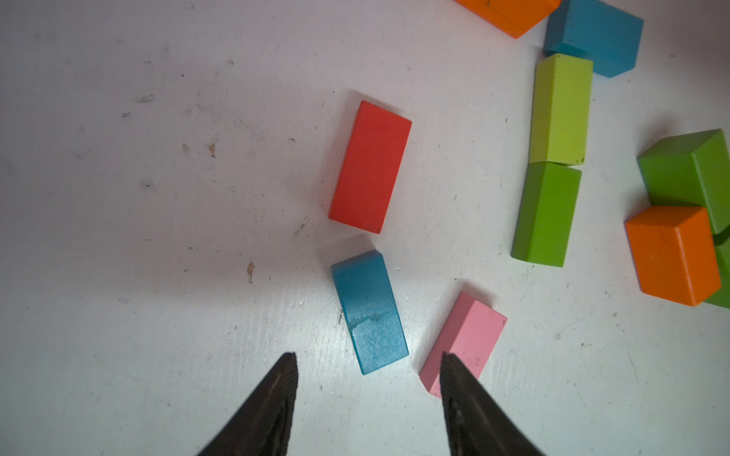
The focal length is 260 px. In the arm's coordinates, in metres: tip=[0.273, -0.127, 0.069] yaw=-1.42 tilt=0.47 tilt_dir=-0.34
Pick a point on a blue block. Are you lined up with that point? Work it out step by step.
Blue block: pixel (358, 274)
Going straight down, the gripper lands at: (346, 317)
Offset right in the picture ~ 0.006 m
Offset up in the picture ~ 0.022 m
Picture right, in the arm's axes = (cos(yaw), sin(yaw)) = (cos(-1.42), sin(-1.42)) = (0.150, -0.989)
Picture up, in the arm's axes = (-sin(yaw), cos(yaw)) = (0.989, 0.150)
Move = offset right * picture right + offset up * picture up = 0.006 * (0.150, -0.989) + 0.022 * (0.989, 0.150) = (0.023, -0.003) m
New position = tip + move = (0.273, -0.127) + (0.023, -0.003) = (0.296, -0.130) m
Distance to move = sqrt(0.023**2 + (-0.003)**2) = 0.023 m
Lined up (within 0.02 m)? 0.023 >= 0.02, so no
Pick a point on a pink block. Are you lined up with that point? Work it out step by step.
Pink block: pixel (472, 328)
Going straight down, the gripper lands at: (346, 317)
Offset right in the picture ~ 0.077 m
Offset up in the picture ~ -0.013 m
Picture right, in the arm's axes = (cos(yaw), sin(yaw)) = (cos(-1.42), sin(-1.42)) = (0.150, -0.989)
Picture up, in the arm's axes = (-sin(yaw), cos(yaw)) = (0.989, 0.150)
Move = offset right * picture right + offset up * picture up = 0.077 * (0.150, -0.989) + (-0.013) * (0.989, 0.150) = (-0.001, -0.078) m
New position = tip + move = (0.273, -0.127) + (-0.001, -0.078) = (0.272, -0.205) m
Distance to move = sqrt((-0.001)**2 + (-0.078)**2) = 0.078 m
Lined up (within 0.02 m)? 0.078 >= 0.02, so no
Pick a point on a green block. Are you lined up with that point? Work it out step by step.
Green block: pixel (551, 181)
Going straight down, the gripper lands at: (346, 317)
Offset right in the picture ~ 0.128 m
Offset up in the picture ~ 0.072 m
Picture right, in the arm's axes = (cos(yaw), sin(yaw)) = (cos(-1.42), sin(-1.42)) = (0.150, -0.989)
Picture up, in the arm's axes = (-sin(yaw), cos(yaw)) = (0.989, 0.150)
Move = offset right * picture right + offset up * picture up = 0.128 * (0.150, -0.989) + 0.072 * (0.989, 0.150) = (0.090, -0.116) m
New position = tip + move = (0.273, -0.127) + (0.090, -0.116) = (0.363, -0.243) m
Distance to move = sqrt(0.090**2 + (-0.116)**2) = 0.147 m
Lined up (within 0.02 m)? 0.147 >= 0.02, so no
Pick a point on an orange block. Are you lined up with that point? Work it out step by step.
Orange block: pixel (667, 239)
Going straight down, the gripper lands at: (346, 317)
Offset right in the picture ~ 0.217 m
Offset up in the picture ~ 0.036 m
Picture right, in the arm's axes = (cos(yaw), sin(yaw)) = (cos(-1.42), sin(-1.42)) = (0.150, -0.989)
Picture up, in the arm's axes = (-sin(yaw), cos(yaw)) = (0.989, 0.150)
Move = offset right * picture right + offset up * picture up = 0.217 * (0.150, -0.989) + 0.036 * (0.989, 0.150) = (0.068, -0.209) m
New position = tip + move = (0.273, -0.127) + (0.068, -0.209) = (0.341, -0.336) m
Distance to move = sqrt(0.068**2 + (-0.209)**2) = 0.220 m
Lined up (within 0.02 m)? 0.220 >= 0.02, so no
